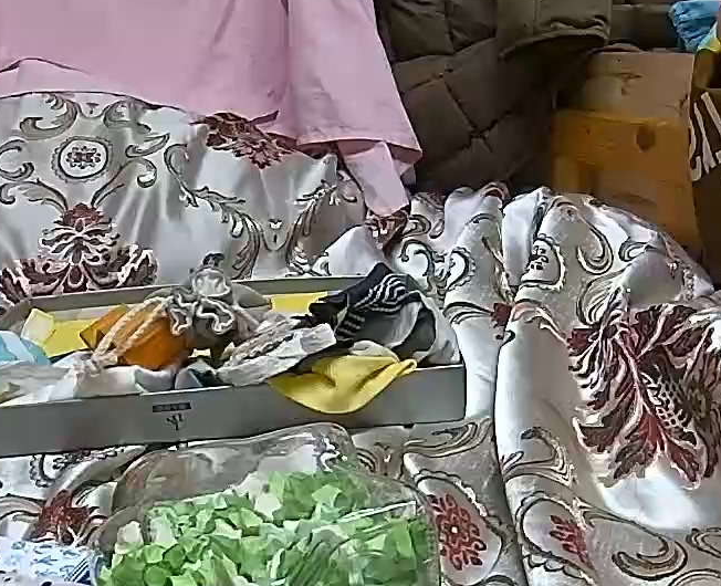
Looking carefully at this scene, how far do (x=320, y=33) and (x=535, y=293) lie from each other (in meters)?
0.506

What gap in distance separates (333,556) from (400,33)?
0.822 m

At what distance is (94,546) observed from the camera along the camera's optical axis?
373mm

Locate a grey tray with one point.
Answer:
[194, 427]

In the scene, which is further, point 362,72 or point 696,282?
point 362,72

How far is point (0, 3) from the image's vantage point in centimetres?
107.6

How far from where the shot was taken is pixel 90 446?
49.5 cm

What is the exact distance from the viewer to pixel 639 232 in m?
0.655

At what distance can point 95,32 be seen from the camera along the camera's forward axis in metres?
1.135

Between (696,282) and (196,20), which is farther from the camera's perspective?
(196,20)

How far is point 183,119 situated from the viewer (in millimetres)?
924

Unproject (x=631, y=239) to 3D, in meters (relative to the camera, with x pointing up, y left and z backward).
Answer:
(0.052, -0.222, -0.651)

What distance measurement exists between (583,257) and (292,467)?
0.348 metres

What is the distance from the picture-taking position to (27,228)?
74.7 cm

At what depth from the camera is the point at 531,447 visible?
408mm

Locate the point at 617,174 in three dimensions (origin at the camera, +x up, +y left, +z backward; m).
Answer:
(0.128, -0.257, -0.794)

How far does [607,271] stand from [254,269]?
1.111 ft

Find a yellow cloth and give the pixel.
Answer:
[343, 382]

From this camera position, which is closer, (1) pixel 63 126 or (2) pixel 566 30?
(2) pixel 566 30
